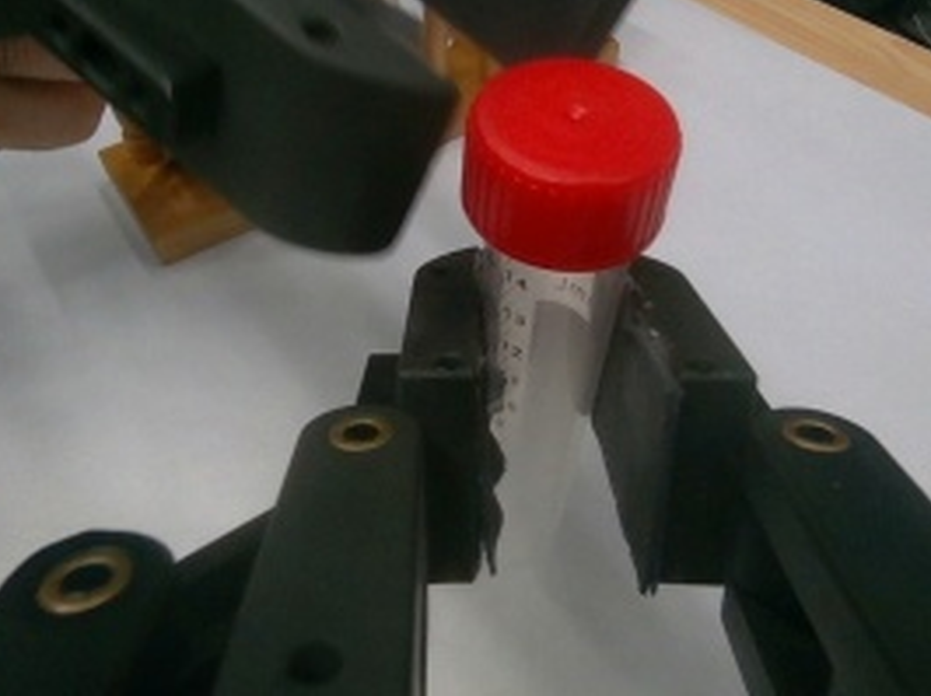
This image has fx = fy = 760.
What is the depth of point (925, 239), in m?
0.30
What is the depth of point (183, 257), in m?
0.30
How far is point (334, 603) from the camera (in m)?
0.05
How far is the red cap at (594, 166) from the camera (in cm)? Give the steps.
Physical span ≈ 1.6 cm
Edge pixels: (468, 158), (674, 172)
Span in the image = √((674 − 468)² + (172 − 158)²) = 206 px
Distance from the camera = focal length × physical span / span in the image = 760 × 1.6 / 206 = 5.9 cm
